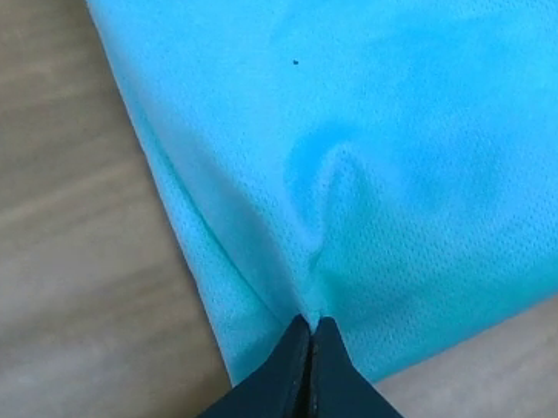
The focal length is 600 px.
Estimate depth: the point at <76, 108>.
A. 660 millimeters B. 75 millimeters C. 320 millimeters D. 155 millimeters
D

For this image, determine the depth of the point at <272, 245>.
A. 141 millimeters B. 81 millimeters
A

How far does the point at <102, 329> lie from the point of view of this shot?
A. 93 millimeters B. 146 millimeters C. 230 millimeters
B

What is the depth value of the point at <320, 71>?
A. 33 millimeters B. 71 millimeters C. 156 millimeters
C

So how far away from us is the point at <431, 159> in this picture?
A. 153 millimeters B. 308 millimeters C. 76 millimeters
A

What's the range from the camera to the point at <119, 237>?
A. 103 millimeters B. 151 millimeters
B

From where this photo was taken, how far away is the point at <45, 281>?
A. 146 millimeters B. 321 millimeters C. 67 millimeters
A

